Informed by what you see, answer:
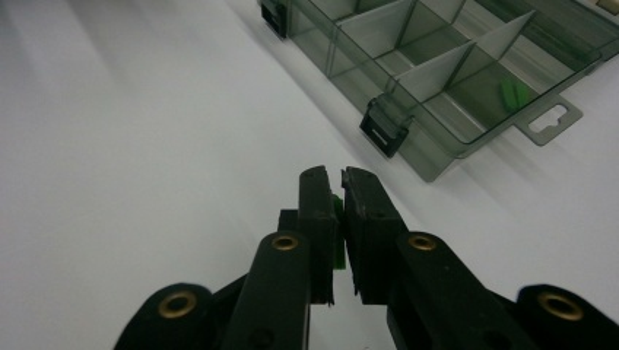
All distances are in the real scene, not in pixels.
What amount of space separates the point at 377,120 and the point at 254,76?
0.089 metres

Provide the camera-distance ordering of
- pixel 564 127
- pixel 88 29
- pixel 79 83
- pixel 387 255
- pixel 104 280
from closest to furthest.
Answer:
1. pixel 387 255
2. pixel 104 280
3. pixel 564 127
4. pixel 79 83
5. pixel 88 29

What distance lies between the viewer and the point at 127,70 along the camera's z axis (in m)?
0.202

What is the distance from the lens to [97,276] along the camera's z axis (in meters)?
0.142

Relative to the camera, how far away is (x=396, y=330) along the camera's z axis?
0.231 ft

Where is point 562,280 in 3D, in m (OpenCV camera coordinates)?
(0.129, 0.054, 0.160)

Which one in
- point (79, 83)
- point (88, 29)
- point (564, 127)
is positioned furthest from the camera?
point (88, 29)

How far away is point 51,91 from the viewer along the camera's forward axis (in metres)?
0.189

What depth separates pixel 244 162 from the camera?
0.580 feet

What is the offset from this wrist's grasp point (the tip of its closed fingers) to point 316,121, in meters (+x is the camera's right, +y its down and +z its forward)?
(-0.004, -0.039, 0.083)

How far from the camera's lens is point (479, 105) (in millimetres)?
202

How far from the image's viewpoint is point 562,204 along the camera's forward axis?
182 mm

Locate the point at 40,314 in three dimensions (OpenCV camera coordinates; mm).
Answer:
(-113, 59, 133)

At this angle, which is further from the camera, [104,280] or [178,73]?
[178,73]

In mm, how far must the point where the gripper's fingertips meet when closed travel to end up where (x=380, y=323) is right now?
72

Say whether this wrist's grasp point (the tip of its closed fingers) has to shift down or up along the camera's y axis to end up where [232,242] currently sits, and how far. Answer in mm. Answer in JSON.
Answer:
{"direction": "down", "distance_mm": 27}

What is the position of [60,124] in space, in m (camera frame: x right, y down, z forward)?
(-0.140, -0.028, 0.178)

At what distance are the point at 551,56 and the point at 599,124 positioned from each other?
0.193 ft

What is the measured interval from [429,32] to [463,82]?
39 mm

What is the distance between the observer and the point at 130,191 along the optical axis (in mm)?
163

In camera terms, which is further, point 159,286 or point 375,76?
point 375,76

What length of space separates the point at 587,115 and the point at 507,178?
94 mm

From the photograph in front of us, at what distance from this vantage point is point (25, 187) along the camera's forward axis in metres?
0.159

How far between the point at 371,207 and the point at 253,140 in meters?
0.119

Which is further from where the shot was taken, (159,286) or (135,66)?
(135,66)

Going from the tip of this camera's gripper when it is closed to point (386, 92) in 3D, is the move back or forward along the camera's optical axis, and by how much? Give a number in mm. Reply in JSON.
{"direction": "forward", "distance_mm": 53}

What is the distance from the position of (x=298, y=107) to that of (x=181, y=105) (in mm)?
71
